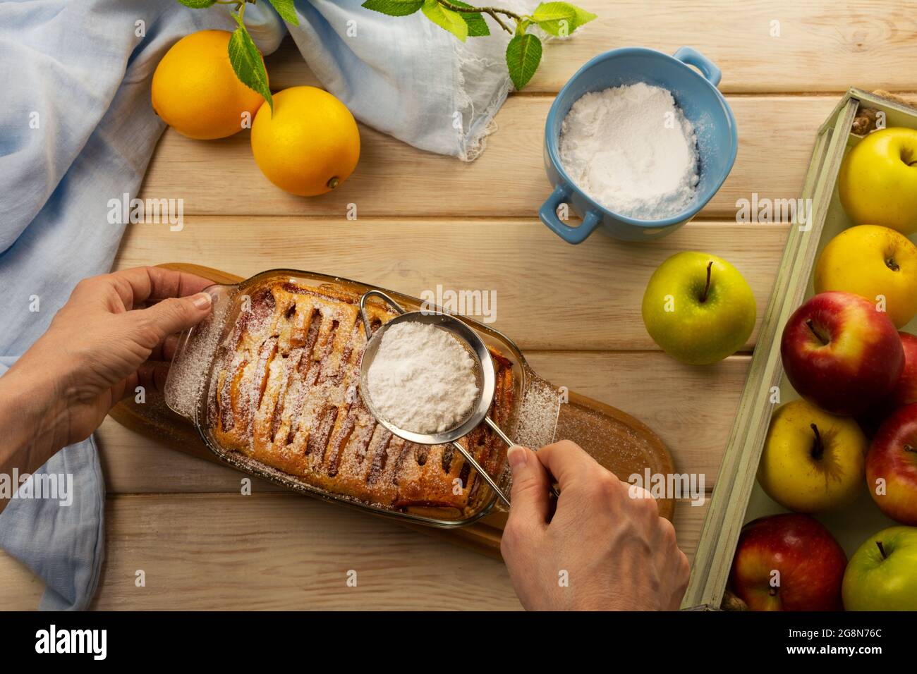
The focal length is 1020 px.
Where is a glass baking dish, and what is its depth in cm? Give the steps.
Pixel: (223, 323)
Edge pixels: (176, 351), (547, 442)
Size in pixels = √((547 − 176)² + (442 − 351)²) = 382 px
Physical size ≈ 26.0 cm
Distance = focal length × physical size / size in pixels = 1020 × 26.0 / 382 = 69.4 cm
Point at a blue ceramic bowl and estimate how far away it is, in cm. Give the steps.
Pixel: (693, 107)
Edge pixels: (555, 232), (709, 61)
Size in pixels = √((709 − 555)² + (232 − 61)²) = 230 px
Physical size ≈ 16.2 cm
Distance = focal length × physical size / size in pixels = 1020 × 16.2 / 230 = 71.8 cm
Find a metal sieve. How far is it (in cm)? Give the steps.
Pixel: (480, 374)
Edge pixels: (370, 290), (508, 505)
Size in pixels = √((508 − 370)² + (505 − 290)²) = 255 px
Physical size ≈ 16.9 cm
Distance = focal length × physical size / size in pixels = 1020 × 16.9 / 255 = 67.6 cm
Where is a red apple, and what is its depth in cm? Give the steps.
Pixel: (842, 353)
Edge pixels: (797, 309), (885, 396)
Size in pixels = √((885 − 797)² + (396 − 309)²) = 124 px
Physical size ≈ 8.1 cm
Distance = focal length × physical size / size in pixels = 1020 × 8.1 / 124 = 66.6 cm
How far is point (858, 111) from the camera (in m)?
0.73
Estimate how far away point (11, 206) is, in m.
0.73
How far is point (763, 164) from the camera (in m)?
0.78
